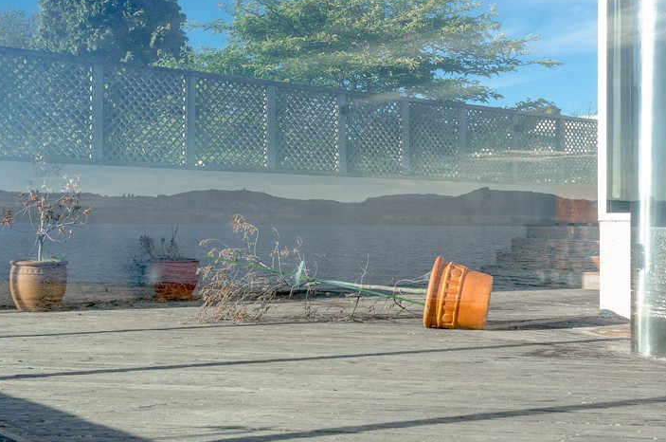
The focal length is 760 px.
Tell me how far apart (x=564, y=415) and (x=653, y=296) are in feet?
5.19

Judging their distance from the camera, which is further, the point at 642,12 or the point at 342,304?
the point at 342,304

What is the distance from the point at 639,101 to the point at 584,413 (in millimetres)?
2000

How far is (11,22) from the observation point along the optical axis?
885 centimetres

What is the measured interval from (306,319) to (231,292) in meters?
0.60

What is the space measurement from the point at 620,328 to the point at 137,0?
7916mm

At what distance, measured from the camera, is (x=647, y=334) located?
4.05 meters

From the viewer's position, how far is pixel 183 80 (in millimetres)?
8389

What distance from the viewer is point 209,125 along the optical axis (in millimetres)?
8436

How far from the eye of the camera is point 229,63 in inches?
403

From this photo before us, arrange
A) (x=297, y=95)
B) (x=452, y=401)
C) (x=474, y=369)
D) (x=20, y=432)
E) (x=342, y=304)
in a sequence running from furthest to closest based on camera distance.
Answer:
(x=297, y=95), (x=342, y=304), (x=474, y=369), (x=452, y=401), (x=20, y=432)

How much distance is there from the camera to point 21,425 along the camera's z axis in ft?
8.37

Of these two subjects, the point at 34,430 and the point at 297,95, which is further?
the point at 297,95

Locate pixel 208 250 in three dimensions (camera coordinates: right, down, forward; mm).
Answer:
(-1385, 333, 8480)

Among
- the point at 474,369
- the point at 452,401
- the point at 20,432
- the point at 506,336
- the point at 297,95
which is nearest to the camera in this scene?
the point at 20,432

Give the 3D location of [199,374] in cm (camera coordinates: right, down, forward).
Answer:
(-61, 70, 350)

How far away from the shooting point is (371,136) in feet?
32.1

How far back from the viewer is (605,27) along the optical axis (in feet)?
18.1

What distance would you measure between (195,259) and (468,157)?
4436 mm

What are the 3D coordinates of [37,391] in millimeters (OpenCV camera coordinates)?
(-1208, 695, 3102)

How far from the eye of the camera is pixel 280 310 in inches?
252

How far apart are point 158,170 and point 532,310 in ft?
13.4
